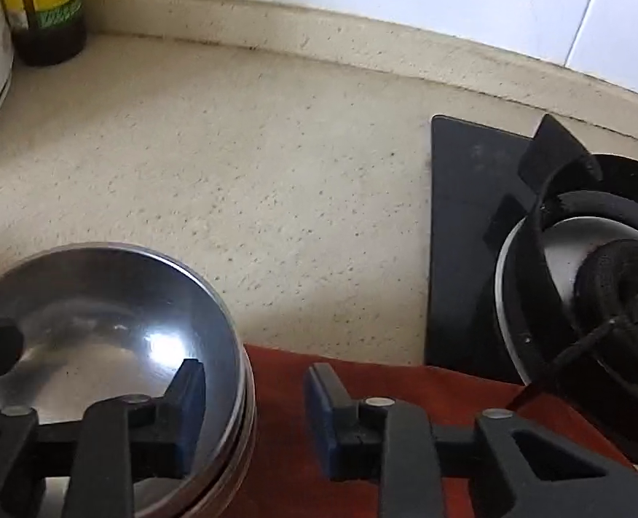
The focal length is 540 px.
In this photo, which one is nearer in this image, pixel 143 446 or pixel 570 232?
pixel 143 446

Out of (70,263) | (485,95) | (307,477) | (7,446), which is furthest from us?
(485,95)

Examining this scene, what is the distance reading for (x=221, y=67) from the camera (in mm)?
430

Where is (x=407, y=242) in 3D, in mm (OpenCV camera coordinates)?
(56, -10, 341)

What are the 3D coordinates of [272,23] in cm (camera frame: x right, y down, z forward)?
(-3.6, -19.9, 43.2)

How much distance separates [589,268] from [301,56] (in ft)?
0.964

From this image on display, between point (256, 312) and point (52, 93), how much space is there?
0.260 m

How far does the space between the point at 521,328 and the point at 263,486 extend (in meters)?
0.163

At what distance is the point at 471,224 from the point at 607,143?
0.208 m

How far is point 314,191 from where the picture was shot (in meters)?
0.357

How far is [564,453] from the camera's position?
0.079 meters

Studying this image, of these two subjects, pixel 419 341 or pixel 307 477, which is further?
pixel 419 341

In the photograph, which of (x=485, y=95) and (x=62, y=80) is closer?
(x=62, y=80)

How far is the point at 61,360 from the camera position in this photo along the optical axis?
0.176 metres

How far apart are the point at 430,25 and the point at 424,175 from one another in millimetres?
148

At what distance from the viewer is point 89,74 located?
0.408 meters

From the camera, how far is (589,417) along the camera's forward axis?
9.75 inches

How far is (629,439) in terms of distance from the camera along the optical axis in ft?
0.797

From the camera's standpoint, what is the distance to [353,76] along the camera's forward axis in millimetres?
445

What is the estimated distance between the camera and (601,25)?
1.296 feet

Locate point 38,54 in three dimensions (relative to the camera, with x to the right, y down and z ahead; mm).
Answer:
(-235, -176, 397)

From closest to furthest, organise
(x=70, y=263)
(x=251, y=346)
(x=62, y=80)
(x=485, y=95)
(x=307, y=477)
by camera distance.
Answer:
(x=70, y=263)
(x=307, y=477)
(x=251, y=346)
(x=62, y=80)
(x=485, y=95)

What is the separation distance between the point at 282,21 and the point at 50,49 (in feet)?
0.658
